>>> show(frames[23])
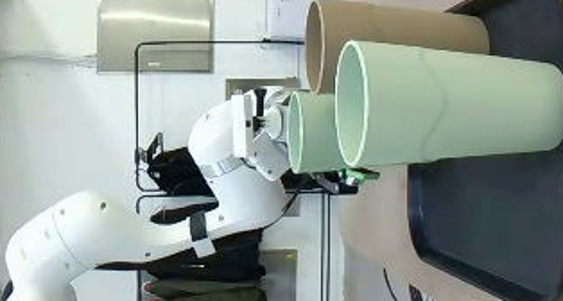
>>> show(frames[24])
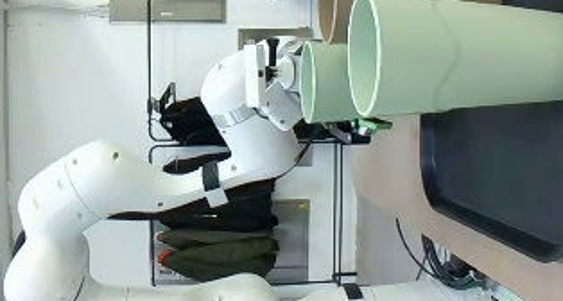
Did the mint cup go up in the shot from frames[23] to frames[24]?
yes

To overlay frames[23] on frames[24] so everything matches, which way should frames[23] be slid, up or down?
up

